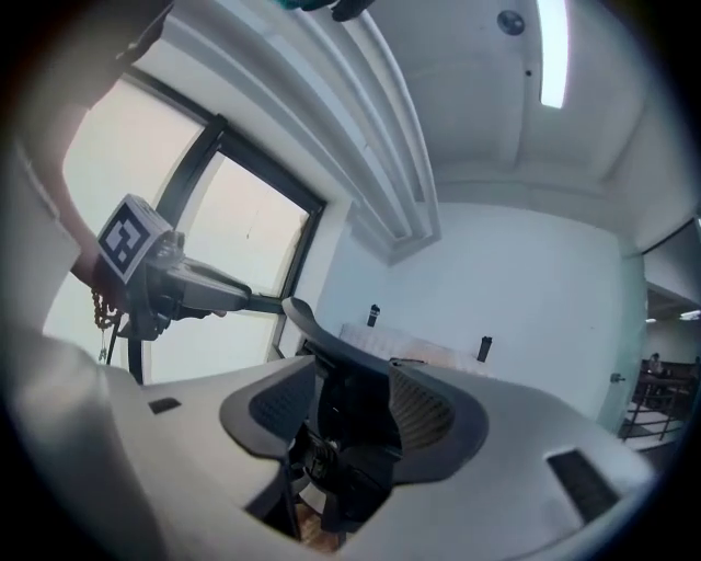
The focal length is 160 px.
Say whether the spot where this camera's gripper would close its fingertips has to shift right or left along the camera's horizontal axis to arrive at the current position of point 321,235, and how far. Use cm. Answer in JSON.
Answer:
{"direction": "left", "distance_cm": 22.7}

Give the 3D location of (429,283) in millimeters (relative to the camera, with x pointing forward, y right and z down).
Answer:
(1761, 876, 52)

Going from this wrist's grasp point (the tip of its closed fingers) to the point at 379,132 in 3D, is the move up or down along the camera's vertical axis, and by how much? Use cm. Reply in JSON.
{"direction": "up", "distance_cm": 89.8}

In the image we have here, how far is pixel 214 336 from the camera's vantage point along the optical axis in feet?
3.07

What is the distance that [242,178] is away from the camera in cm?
89.4

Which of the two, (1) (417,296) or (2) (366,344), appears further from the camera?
(1) (417,296)

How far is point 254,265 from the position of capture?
3.602 feet

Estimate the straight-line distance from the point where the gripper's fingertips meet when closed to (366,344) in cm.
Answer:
135.4

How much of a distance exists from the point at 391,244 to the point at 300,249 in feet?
4.11

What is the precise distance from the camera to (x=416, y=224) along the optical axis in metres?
1.69

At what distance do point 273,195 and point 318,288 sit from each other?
77.0 centimetres

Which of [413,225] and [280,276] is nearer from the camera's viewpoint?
[280,276]

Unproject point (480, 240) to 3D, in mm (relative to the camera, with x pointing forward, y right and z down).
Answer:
(1541, 1419, -423)

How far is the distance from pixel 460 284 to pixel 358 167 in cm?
150.6

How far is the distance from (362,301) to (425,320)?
0.73m

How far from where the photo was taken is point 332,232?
3.876ft

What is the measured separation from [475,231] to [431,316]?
3.570ft

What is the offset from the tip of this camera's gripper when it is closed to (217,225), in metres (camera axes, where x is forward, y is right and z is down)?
(0.754, -0.855, -0.396)

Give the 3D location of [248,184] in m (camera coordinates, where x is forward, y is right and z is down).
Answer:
(0.932, -0.710, -0.643)

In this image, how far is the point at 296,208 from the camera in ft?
4.08

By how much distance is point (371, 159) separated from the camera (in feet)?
3.44

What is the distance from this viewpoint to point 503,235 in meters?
1.41

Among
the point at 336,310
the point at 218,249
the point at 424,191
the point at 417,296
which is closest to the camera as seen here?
the point at 218,249

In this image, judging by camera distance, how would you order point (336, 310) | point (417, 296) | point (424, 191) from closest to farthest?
1. point (424, 191)
2. point (336, 310)
3. point (417, 296)

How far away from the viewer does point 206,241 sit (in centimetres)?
83.0

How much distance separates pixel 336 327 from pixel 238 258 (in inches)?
38.69
